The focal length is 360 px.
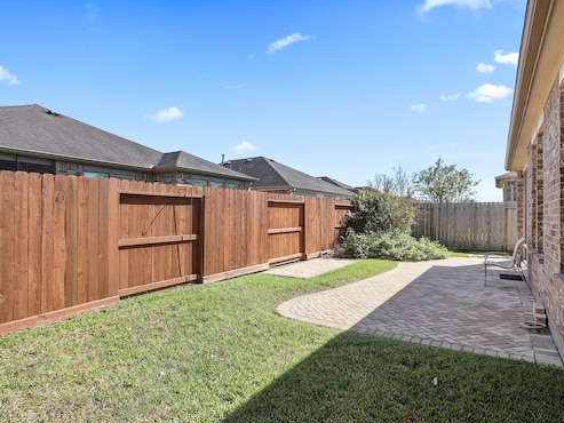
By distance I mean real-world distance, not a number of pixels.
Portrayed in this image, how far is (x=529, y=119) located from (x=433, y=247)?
7114mm

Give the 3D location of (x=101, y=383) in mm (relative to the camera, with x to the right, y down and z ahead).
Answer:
(-1550, 1477, 3040)

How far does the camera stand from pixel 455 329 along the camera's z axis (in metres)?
4.66

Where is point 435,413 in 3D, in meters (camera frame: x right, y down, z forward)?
(1.09, 1.44, 2.57)

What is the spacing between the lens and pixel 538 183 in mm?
6150

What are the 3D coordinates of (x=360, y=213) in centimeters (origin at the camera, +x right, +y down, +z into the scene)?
(295, 8, 1374)

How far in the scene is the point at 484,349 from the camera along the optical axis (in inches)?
154

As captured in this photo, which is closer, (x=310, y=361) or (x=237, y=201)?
(x=310, y=361)

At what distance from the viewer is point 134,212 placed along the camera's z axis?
577 cm

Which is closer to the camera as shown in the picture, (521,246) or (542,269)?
(542,269)

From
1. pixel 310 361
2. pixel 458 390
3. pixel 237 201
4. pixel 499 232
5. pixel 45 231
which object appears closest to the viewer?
pixel 458 390

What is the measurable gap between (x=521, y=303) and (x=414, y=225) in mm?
10191

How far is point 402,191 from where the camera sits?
664 inches

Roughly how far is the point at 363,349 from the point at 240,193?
495cm

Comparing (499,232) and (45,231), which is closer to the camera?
(45,231)

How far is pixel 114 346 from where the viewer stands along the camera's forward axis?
3806mm

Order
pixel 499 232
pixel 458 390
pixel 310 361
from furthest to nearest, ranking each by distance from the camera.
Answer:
pixel 499 232 → pixel 310 361 → pixel 458 390

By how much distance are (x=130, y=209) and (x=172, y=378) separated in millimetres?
3269

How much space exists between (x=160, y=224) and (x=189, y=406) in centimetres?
398

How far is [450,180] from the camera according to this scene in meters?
31.2

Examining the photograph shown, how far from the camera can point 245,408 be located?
2.69 m

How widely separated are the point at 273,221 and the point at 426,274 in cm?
404

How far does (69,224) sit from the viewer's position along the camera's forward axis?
4761mm
